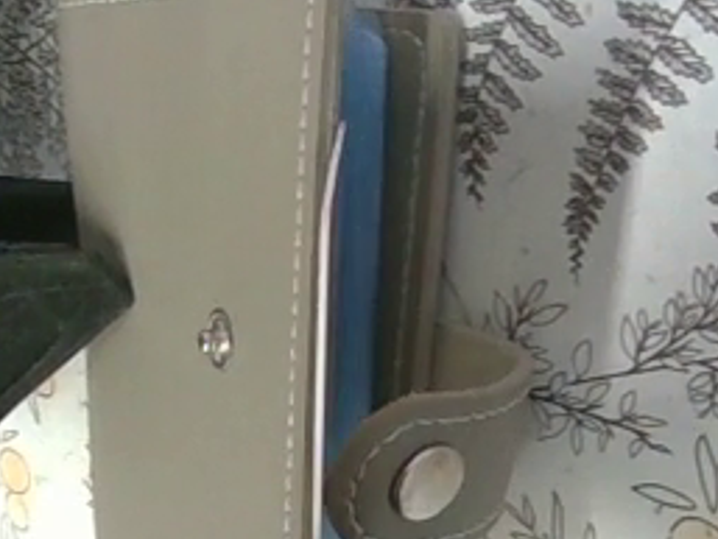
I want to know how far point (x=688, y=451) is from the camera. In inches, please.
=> approx. 5.9 inches
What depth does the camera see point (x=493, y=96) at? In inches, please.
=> approx. 6.5 inches
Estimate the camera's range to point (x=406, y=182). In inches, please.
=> approx. 6.5 inches
